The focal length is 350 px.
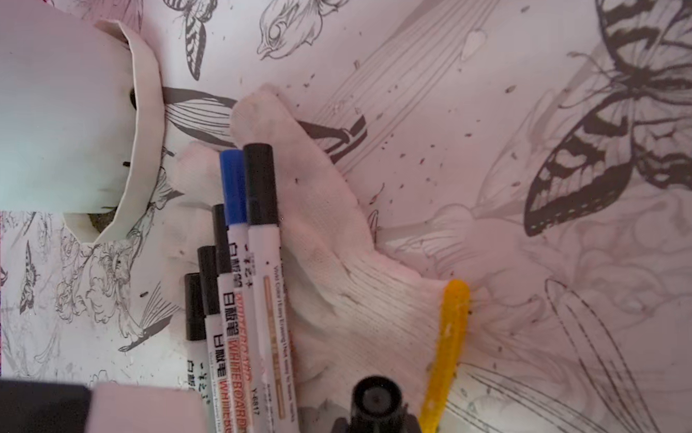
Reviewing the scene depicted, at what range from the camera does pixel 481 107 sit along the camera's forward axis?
124 mm

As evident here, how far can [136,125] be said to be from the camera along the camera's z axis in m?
0.246

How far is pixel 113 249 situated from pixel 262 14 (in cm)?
22.6

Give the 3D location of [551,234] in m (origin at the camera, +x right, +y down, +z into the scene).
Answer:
(0.066, 0.005, 0.106)

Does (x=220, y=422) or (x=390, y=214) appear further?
(x=220, y=422)

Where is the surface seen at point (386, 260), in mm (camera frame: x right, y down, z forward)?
(17, 17, 139)

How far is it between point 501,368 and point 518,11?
11.3 cm

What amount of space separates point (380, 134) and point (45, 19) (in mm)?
233

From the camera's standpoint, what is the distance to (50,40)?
23.5 centimetres

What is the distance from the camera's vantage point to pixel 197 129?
0.239 metres

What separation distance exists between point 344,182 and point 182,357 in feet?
0.544

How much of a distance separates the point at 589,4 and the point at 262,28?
0.159m

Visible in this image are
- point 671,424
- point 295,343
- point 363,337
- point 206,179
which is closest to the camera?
point 671,424

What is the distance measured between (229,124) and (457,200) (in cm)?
13.3

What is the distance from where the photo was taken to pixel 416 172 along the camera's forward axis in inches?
5.44

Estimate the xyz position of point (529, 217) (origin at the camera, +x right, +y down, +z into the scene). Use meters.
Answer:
(0.061, 0.000, 0.111)

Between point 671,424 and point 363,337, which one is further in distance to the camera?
point 363,337

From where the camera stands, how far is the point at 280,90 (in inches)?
7.53

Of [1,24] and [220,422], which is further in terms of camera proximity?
[1,24]

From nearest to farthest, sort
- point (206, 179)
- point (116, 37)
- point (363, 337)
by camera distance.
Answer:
point (363, 337) < point (206, 179) < point (116, 37)

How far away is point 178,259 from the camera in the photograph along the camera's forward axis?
23.0 centimetres

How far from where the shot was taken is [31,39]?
22.5cm

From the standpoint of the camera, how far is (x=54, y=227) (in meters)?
0.405
